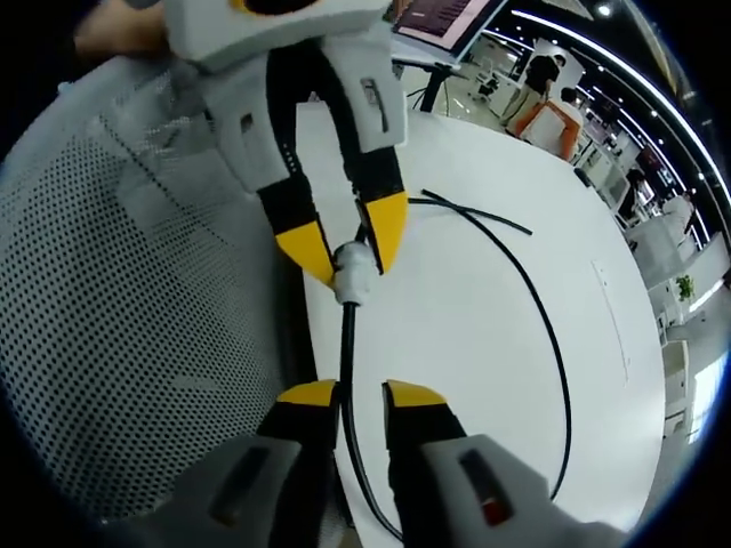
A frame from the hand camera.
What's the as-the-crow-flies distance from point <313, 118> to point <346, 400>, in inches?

17.9 inches.

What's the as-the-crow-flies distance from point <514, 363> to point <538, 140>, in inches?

113.6 inches.

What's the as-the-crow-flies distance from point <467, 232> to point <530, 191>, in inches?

10.9 inches.

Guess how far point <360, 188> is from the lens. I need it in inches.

4.2 inches.

